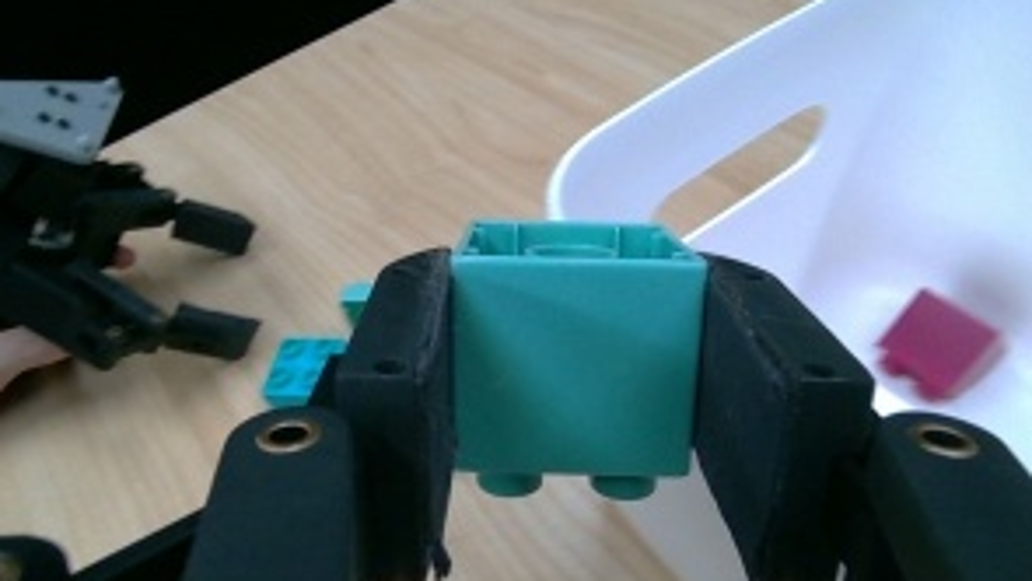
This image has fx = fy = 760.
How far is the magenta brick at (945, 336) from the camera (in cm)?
28.0
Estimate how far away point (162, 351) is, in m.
0.39
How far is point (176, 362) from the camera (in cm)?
37.8
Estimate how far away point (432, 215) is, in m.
0.42
